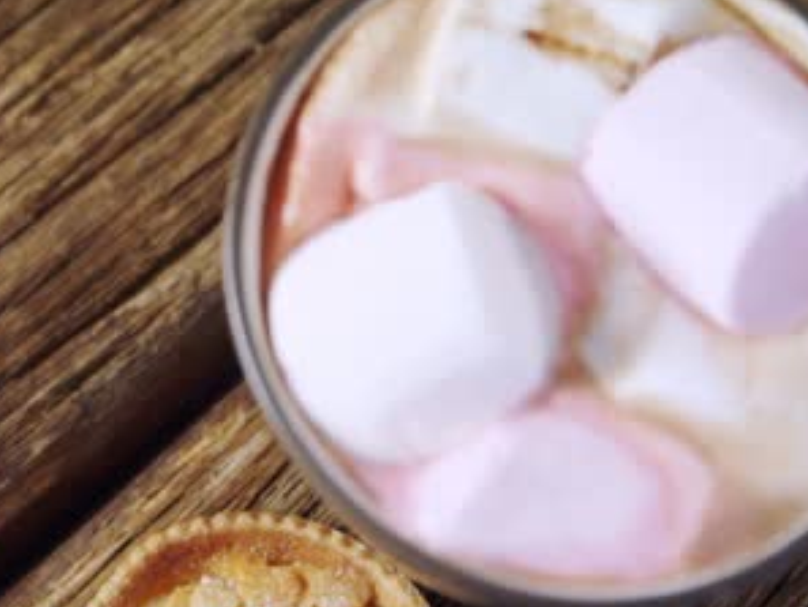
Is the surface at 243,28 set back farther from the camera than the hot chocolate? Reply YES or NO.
YES
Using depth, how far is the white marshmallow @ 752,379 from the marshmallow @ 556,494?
about 26 millimeters
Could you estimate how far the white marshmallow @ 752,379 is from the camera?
about 286 millimeters
